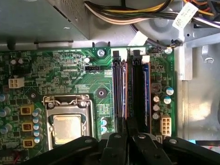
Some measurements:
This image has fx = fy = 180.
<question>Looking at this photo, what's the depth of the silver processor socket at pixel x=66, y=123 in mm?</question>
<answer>The camera is 200 mm from the silver processor socket at pixel x=66, y=123.</answer>
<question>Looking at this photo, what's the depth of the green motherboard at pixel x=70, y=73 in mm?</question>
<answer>The camera is 199 mm from the green motherboard at pixel x=70, y=73.</answer>
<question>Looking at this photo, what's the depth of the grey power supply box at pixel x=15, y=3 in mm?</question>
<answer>The camera is 72 mm from the grey power supply box at pixel x=15, y=3.</answer>
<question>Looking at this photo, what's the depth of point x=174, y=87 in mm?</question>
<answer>The camera is 200 mm from point x=174, y=87.</answer>
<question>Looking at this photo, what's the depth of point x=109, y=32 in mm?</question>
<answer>The camera is 202 mm from point x=109, y=32.</answer>
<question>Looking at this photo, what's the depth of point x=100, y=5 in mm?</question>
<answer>The camera is 180 mm from point x=100, y=5.</answer>
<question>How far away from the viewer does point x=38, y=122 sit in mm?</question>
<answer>Its depth is about 201 mm.</answer>
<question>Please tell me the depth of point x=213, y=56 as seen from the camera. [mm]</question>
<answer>Depth: 212 mm.</answer>
